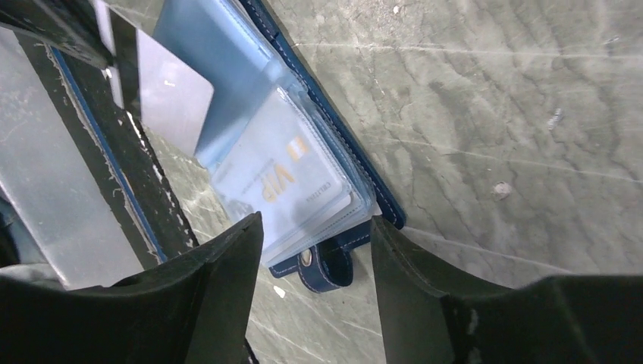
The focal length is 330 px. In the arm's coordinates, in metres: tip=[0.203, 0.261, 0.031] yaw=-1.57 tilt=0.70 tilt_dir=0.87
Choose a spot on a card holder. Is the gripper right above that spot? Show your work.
Card holder: at (322, 265)
Spot straight below the gripper: (319, 218)
Error right in the image ≈ 0.000 m
Error up in the image ≈ -0.028 m
Image right, in the arm's axes = (cos(yaw), sin(yaw)) = (cos(-1.57), sin(-1.57)) = (0.001, -1.000)
Image up, in the arm's axes = (-sin(yaw), cos(yaw)) = (1.000, 0.001)
Move = error right × image right + error up × image up = 0.000 × (0.001, -1.000) + (-0.028) × (1.000, 0.001) = (-0.028, 0.000) m
Target = tip + move = (0.203, 0.261) + (-0.028, 0.000) = (0.175, 0.261) m
Length of the move = √((-0.028)² + 0.000²) = 0.028 m
Lined up (within 0.02 m)? 0.028 ≥ 0.02, so no
